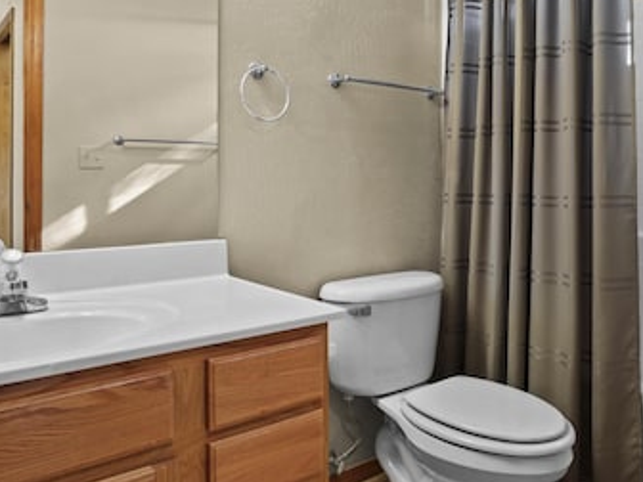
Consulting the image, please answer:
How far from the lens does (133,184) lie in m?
1.57

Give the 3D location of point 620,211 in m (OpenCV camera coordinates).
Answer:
(0.89, -0.09, 1.73)

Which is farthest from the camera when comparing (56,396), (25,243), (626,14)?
(626,14)

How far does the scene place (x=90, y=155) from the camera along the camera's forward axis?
4.95 ft

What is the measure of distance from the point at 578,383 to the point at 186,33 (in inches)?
61.3

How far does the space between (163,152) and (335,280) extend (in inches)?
28.3

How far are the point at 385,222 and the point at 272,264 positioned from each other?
0.50m

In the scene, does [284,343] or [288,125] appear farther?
[288,125]

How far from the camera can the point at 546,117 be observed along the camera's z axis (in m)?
1.84

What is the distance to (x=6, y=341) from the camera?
123cm

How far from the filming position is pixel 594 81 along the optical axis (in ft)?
5.69

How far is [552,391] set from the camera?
1.89m

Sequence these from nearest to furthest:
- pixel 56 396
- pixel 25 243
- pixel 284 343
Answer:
pixel 56 396 < pixel 284 343 < pixel 25 243

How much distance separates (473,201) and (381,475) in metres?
1.03

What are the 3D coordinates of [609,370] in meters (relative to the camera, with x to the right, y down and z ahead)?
(0.85, 0.38, 1.76)

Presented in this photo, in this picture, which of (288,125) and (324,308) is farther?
(288,125)

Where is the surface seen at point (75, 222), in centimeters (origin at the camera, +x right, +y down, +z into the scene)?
(-59, -5, 149)

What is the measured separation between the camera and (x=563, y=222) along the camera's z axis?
183cm

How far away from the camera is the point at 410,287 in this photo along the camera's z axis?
1935 mm

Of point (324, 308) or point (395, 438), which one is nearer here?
point (324, 308)

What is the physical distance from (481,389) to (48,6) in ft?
5.12

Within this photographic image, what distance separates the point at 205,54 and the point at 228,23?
13 centimetres

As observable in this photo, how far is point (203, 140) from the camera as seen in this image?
1665 mm
